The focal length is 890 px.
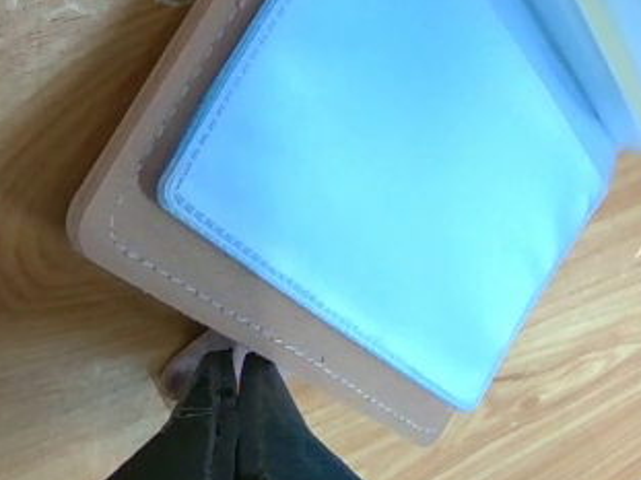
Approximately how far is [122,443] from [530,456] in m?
0.13

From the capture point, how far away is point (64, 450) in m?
0.14

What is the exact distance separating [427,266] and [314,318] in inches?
0.89

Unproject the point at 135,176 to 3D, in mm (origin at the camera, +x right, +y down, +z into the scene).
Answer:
(-23, -8, 110)

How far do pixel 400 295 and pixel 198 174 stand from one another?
0.05 m

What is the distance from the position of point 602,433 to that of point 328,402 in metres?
0.12

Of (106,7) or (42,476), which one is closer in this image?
(106,7)

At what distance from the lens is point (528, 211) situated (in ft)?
0.53

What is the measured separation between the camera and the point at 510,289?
166 mm

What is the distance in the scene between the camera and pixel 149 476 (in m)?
0.09

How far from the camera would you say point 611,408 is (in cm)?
25.9

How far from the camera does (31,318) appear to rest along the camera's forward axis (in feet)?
0.42

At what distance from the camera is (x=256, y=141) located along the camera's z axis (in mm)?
118

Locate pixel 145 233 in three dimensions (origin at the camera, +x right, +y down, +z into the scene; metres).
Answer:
(-0.023, -0.001, 0.113)

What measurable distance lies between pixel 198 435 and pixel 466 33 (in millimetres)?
73

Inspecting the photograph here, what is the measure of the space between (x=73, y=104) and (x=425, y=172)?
0.181ft

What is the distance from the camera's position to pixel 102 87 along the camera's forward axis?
11.8cm

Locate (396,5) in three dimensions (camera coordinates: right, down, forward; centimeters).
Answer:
(1.0, -3.2, 12.6)

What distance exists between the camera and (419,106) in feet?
0.44
